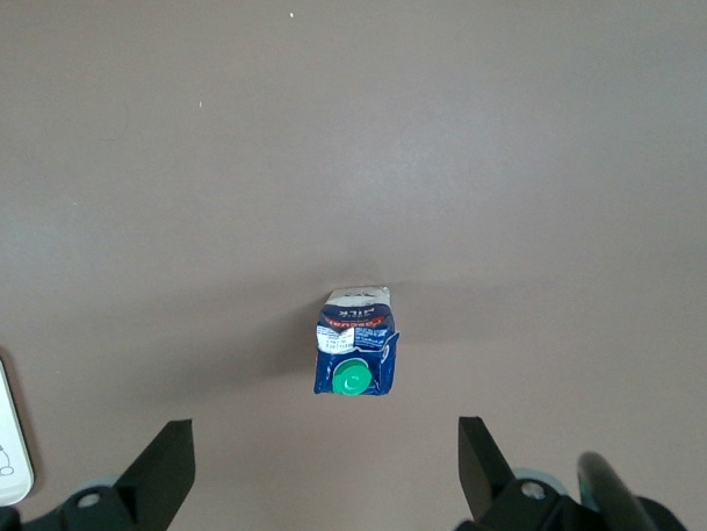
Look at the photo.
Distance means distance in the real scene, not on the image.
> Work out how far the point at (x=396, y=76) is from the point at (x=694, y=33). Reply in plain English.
From the point at (x=396, y=76) to the point at (x=694, y=33) it is 375 millimetres.
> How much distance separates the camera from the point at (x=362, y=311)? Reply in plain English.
The camera is separated from the point at (x=362, y=311) by 454 millimetres.
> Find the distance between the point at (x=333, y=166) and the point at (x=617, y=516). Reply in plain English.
Taking depth into account, the point at (x=333, y=166) and the point at (x=617, y=516) are 512 millimetres apart.
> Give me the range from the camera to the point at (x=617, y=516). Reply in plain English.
Along the camera's viewing axis, the point at (x=617, y=516) is 95 millimetres out.
